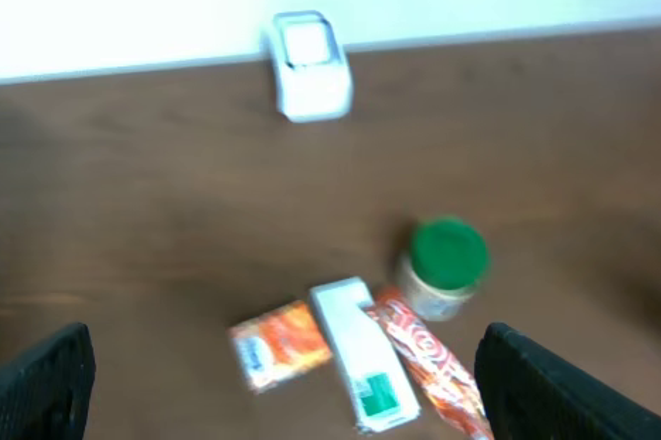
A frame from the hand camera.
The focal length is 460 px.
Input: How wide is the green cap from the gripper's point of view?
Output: Around 6.7 cm
